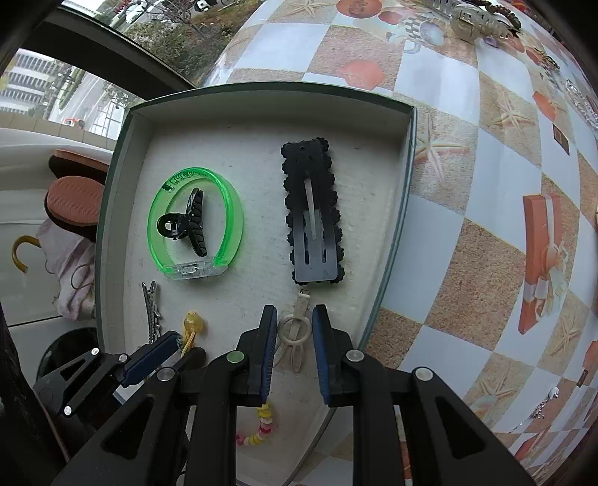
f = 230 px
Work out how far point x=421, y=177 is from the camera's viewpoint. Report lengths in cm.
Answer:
11.2
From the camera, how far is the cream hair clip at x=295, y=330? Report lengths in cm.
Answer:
12.7
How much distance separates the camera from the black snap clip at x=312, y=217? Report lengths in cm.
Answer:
11.9
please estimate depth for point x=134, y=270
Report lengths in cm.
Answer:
17.2
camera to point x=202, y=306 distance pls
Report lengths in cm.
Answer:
14.9
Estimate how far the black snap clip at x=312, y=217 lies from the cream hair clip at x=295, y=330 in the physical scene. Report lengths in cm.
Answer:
6.4
